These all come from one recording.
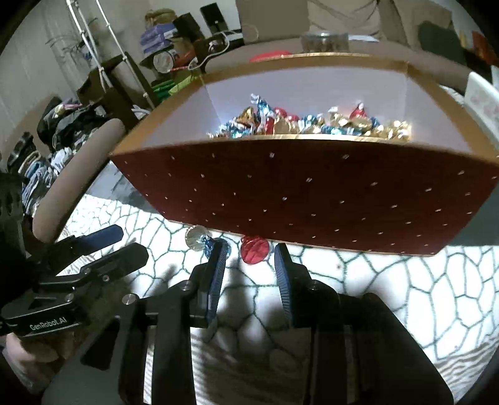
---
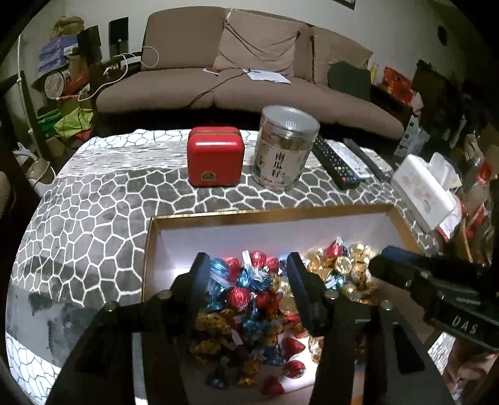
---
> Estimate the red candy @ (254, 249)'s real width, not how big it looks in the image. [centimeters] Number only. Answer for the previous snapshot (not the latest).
2.2
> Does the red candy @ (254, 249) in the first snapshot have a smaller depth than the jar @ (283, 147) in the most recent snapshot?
Yes
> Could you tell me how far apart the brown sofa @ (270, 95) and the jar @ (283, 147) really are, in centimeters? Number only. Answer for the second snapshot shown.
61.7
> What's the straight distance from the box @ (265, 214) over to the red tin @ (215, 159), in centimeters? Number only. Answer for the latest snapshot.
12.6
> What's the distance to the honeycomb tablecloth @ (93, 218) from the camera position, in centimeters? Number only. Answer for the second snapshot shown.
20.4
